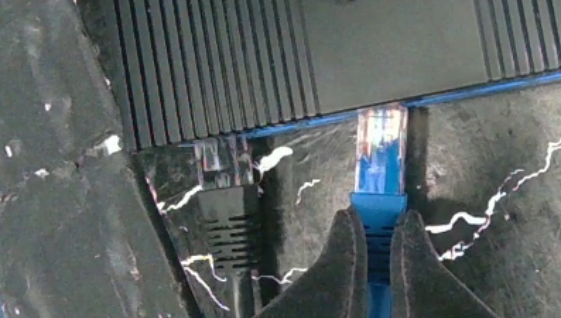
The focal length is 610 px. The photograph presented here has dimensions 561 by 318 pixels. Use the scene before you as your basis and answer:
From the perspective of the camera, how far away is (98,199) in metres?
0.20

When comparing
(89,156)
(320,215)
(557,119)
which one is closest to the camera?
(557,119)

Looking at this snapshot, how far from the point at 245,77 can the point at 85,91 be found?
71 mm

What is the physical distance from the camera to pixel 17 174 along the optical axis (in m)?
0.21

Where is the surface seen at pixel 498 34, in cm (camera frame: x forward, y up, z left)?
(12.4, 2.7, -4.6)

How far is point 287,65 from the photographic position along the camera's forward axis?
14.5cm

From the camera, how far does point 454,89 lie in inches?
5.11

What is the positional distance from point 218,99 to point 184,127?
0.46 inches

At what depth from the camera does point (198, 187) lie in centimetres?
18.1

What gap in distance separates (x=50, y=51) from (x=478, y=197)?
0.14 m

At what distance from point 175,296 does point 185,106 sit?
0.06 m

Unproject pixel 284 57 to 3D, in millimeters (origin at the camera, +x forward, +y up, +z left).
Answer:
(145, 24, -2)

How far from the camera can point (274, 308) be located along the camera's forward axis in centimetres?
8.9

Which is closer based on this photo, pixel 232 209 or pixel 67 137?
pixel 232 209

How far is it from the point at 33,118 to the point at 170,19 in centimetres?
7.4

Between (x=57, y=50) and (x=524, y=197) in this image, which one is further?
(x=57, y=50)

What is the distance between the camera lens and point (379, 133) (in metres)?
0.14

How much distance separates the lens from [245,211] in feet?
0.56

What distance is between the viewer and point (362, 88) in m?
0.14

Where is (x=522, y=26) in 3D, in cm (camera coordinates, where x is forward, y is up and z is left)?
(12.3, 2.8, -5.1)

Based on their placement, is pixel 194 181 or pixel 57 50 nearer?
pixel 194 181

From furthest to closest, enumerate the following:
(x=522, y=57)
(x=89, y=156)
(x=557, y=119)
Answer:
1. (x=89, y=156)
2. (x=557, y=119)
3. (x=522, y=57)

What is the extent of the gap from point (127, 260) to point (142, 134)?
5.1 cm
